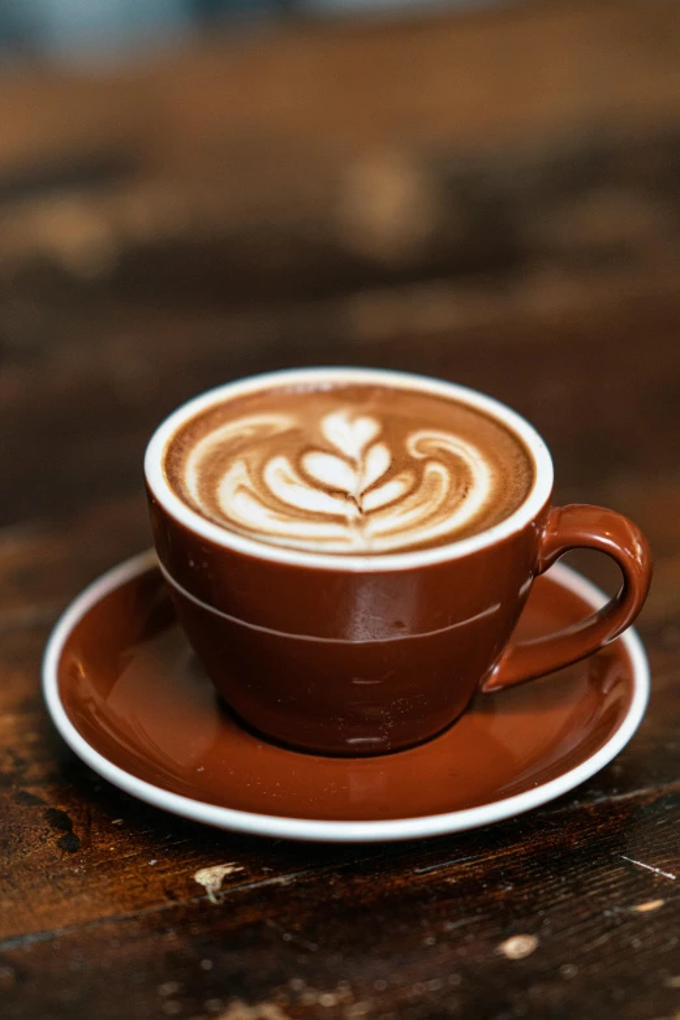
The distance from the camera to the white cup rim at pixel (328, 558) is 41.6 centimetres.
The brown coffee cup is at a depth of 41.9 centimetres.
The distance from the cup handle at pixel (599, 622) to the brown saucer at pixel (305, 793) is 8.7 centimetres.
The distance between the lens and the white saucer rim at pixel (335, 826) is 40.4 centimetres.
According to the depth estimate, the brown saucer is 43.6 centimetres from the camera.
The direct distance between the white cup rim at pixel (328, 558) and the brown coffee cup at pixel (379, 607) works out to 1.7 centimetres.
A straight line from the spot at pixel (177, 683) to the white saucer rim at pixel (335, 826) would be 9.0 centimetres long.
